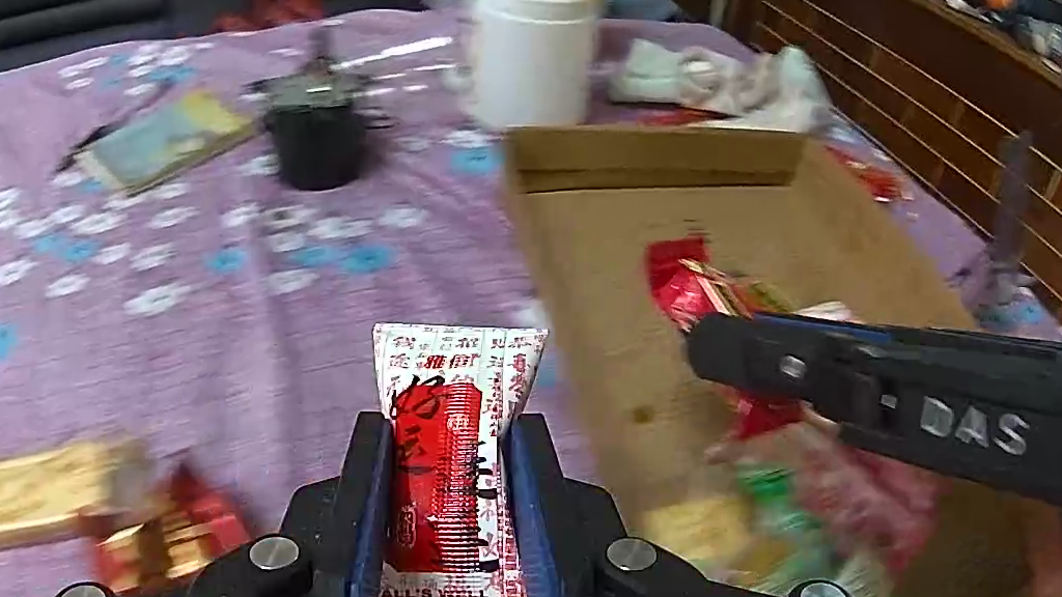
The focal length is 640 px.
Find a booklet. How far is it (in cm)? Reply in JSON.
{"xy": [176, 141], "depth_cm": 39.7}
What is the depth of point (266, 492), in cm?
21.2
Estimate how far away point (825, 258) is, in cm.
31.9
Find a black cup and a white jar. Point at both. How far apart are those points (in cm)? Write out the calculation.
Black cup: pixel (316, 141), depth ≈ 35.0 cm
White jar: pixel (534, 43), depth ≈ 38.0 cm
Gap in the image plane ≈ 14.6 cm
Depth gap = 38.0 − 35.0 = 3.0 cm
Straight-line distance = √(gap in the image plane² + depth gap²) = √(14.6² + 3.0²) = 14.9 cm
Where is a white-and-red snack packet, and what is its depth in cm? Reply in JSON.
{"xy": [451, 462], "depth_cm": 11.3}
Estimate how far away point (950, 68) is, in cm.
71.9
